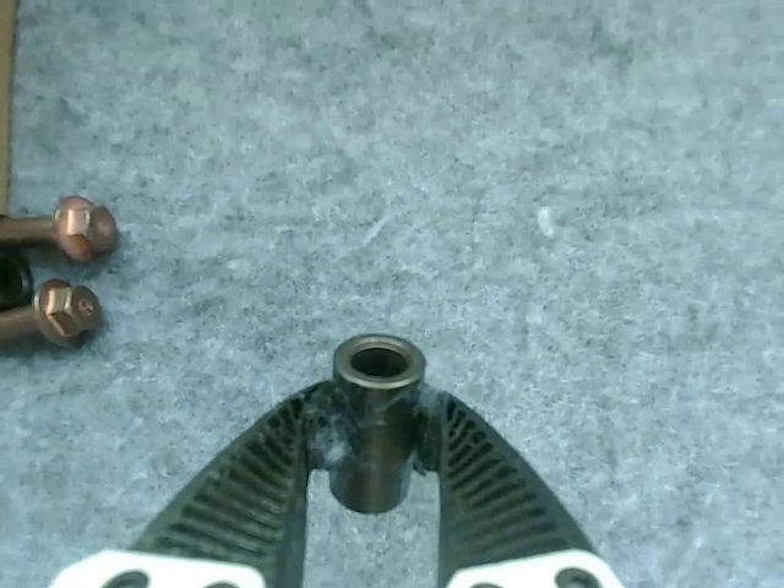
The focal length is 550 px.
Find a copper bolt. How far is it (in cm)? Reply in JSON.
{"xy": [64, 312], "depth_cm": 16.4}
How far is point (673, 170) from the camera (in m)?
0.17
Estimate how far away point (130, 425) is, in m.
0.17
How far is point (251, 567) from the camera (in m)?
0.08
